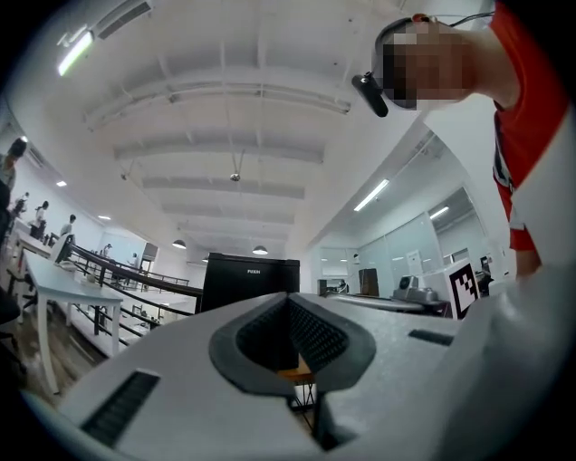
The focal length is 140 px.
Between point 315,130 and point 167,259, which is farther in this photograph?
point 167,259

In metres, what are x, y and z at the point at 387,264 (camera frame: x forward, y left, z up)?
(3.241, -2.725, -0.931)

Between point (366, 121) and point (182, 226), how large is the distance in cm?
754.8

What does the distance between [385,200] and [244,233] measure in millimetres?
5629

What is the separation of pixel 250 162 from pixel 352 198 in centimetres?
253.5

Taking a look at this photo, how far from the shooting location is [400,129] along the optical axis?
2.800 ft

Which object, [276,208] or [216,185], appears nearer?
[216,185]

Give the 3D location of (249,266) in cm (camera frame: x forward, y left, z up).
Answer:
(57.6, 16.8, -15.9)

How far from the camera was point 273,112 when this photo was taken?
1.947 m

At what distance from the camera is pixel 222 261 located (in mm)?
559

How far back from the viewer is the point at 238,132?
228.0 centimetres

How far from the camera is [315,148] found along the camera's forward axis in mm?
2625

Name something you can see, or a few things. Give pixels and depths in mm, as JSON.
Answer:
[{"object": "fridge", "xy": [249, 287], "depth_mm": 551}]

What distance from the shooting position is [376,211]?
3400mm

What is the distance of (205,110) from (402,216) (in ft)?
15.835

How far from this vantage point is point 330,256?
4.403 metres

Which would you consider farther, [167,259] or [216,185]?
[167,259]

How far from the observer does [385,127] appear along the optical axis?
1034mm
